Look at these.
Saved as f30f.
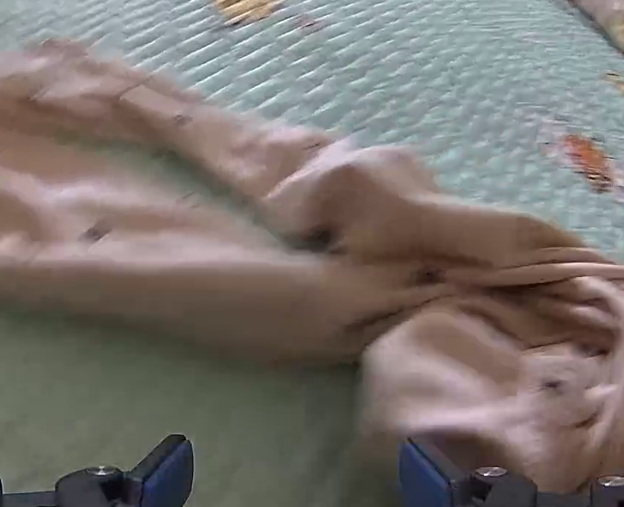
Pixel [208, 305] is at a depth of 8.9 in.
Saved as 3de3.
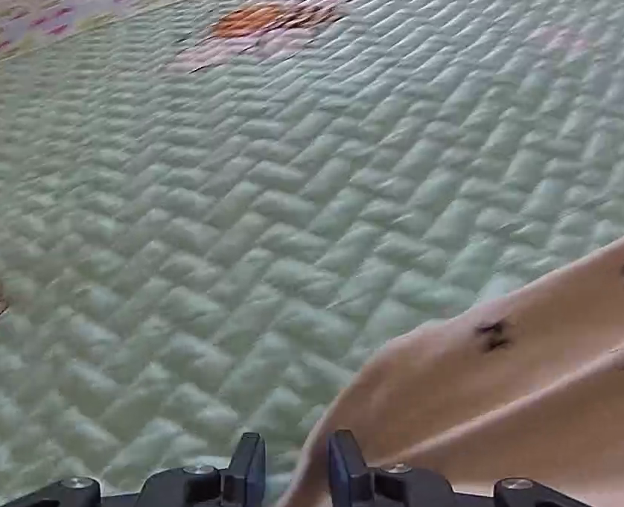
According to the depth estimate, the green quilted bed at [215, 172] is 10.7 in from the camera.
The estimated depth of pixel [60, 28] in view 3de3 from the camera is 23.6 in.
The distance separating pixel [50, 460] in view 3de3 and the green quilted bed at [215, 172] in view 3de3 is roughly 6.2 in.
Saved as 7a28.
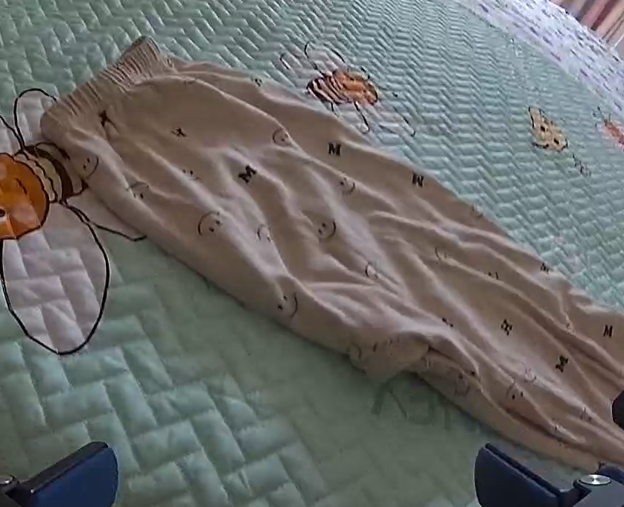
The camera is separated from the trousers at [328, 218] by 14.0 in.
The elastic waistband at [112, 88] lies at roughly 13.2 in from the camera.
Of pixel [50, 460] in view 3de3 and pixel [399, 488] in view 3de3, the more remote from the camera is pixel [50, 460] in view 3de3.
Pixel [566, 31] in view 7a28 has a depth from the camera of 54.0 in.
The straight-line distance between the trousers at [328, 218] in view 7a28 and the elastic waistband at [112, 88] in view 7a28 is 6.5 in.
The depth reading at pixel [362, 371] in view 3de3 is 6.6 in.
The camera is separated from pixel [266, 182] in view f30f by 11.6 in.
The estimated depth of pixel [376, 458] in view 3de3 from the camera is 5.7 in.
